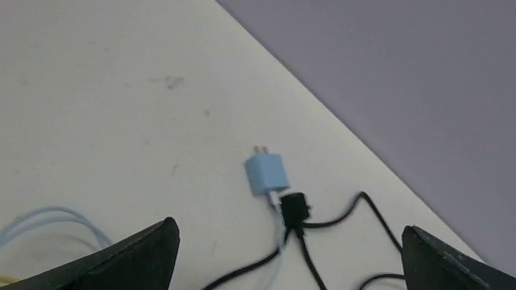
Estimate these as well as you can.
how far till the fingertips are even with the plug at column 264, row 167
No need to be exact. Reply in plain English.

The along-axis distance from the fingertips to the plug at column 264, row 167 works out to 218mm.

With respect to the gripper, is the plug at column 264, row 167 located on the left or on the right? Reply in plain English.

In this image, the plug at column 264, row 167 sits on the gripper's left.

